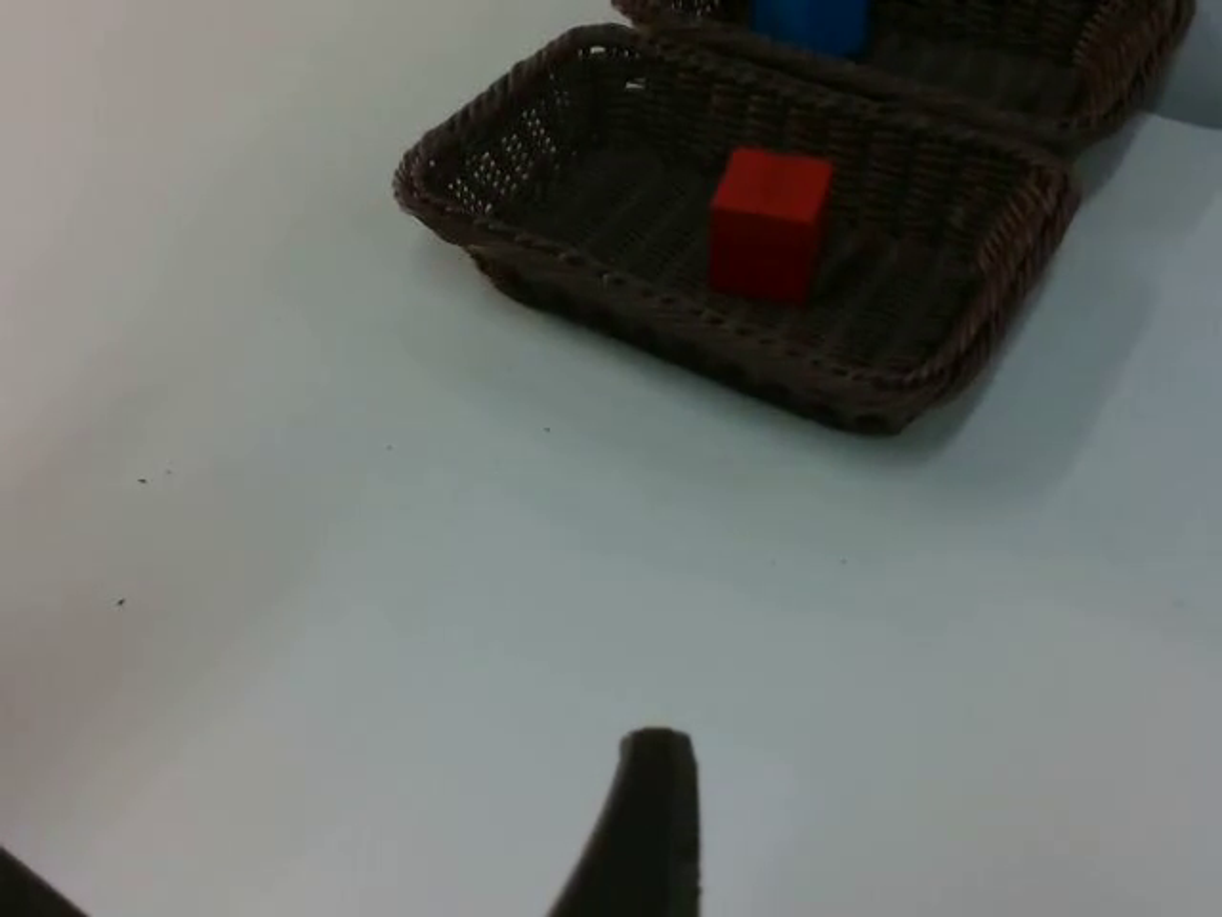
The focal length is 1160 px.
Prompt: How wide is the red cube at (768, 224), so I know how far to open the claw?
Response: about 52 millimetres

